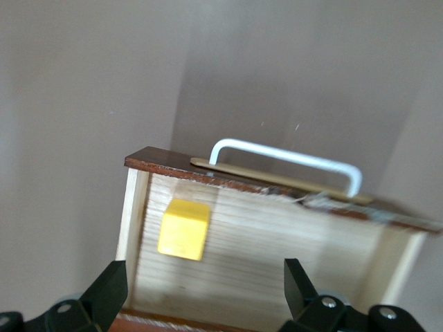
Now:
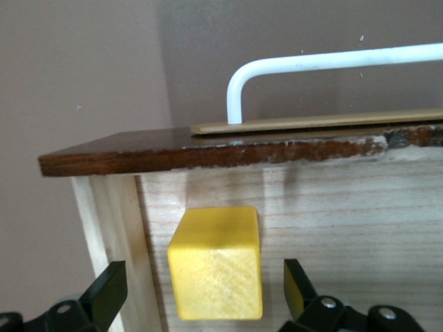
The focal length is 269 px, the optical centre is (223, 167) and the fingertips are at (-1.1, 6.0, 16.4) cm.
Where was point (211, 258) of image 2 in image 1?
[184, 223]
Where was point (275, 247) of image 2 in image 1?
[215, 231]
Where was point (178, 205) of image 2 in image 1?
[168, 194]
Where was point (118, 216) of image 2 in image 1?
[139, 191]
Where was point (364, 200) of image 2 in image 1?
[266, 217]
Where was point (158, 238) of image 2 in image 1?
[150, 210]
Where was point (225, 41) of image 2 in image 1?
[218, 102]
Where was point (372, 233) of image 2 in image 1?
[267, 235]
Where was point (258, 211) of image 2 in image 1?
[211, 209]
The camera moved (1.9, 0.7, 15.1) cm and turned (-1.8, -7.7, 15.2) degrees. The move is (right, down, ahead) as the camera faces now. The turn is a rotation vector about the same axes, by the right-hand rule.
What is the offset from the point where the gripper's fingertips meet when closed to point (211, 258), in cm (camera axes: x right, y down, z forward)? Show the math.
Same point in image 1: (184, 223)
Lens distortion: small
With the camera's turn undone = (184, 223) rotated by (1.8, 7.7, -15.2) degrees = (235, 217)
Shift in y = 217 - 258 = -41 px
Pixels from centre = 217 - 167 = 50 px
Depth = (focal length × move down - pixels from centre × move ahead) / shift = (269 × 0.7 - 50 × 15.1) / (-41) = (188.3 - 755) / (-41) = -566.7 / (-41) = 13.8 cm
Right of the camera = (x - centre x) × depth / focal length = (211 - 223) × 13.8 / 269 = -0.6 cm
Down from the camera = (y - centre y) × depth / focal length = (258 - 167) × 13.8 / 269 = 4.7 cm
Offset = (right, down, depth) - fingertips = (-0.6, 4.7, 13.8) - (-1.1, 6.0, 16.4) = (0.5, -1.3, -2.6) cm
Between the fingers? maybe
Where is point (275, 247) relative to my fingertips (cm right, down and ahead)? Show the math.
Same point in image 1: (215, 231)
Lens distortion: small
With the camera's turn undone = (215, 231) rotated by (1.8, 7.7, -15.2) degrees = (267, 218)
Shift in y = 218 - 247 = -29 px
Pixels from centre = 218 - 167 = 51 px
Depth = (focal length × move down - pixels from centre × move ahead) / shift = (269 × 0.7 - 51 × 15.1) / (-29) = (188.3 - 770.1) / (-29) = -581.8 / (-29) = 20.1 cm
Right of the camera ≈ 4.0 cm
Down from the camera ≈ 6.1 cm
Offset = (right, down, depth) - fingertips = (4.0, 6.1, 20.1) - (-1.1, 6.0, 16.4) = (5.1, 0.1, 3.7) cm
Between the fingers? no
